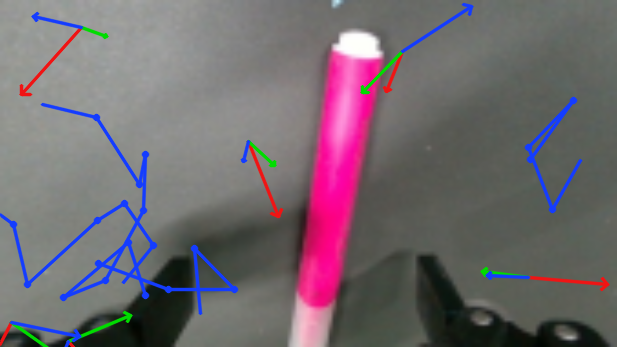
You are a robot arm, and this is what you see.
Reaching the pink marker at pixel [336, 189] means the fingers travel 1.2 centimetres right, 4.7 centimetres up and 3.1 centimetres back.
